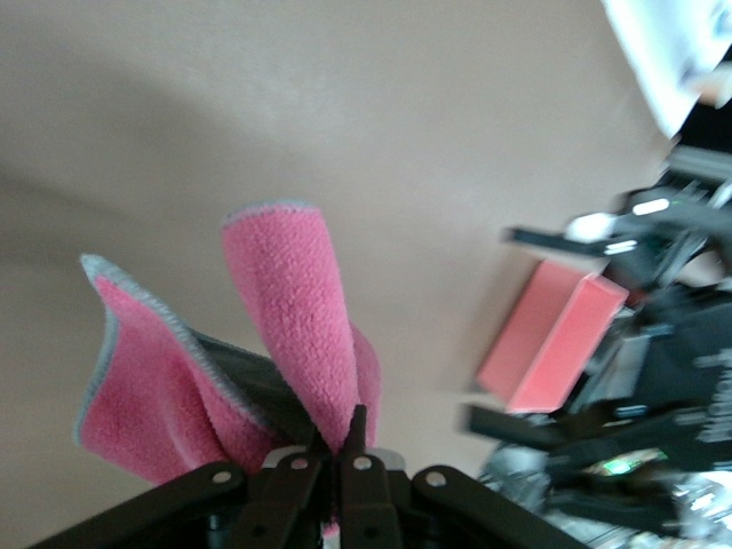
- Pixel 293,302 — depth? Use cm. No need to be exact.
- It's roughly 14 centimetres from the lens.
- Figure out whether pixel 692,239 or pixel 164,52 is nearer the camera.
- Pixel 692,239 is nearer the lens.
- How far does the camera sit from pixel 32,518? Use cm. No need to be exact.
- Pixel 32,518 sits about 50 centimetres away.
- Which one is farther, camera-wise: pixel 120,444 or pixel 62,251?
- That's pixel 62,251.
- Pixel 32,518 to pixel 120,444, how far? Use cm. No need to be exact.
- 48 centimetres or so.
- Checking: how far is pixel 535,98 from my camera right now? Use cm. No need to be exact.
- Looks like 69 centimetres.
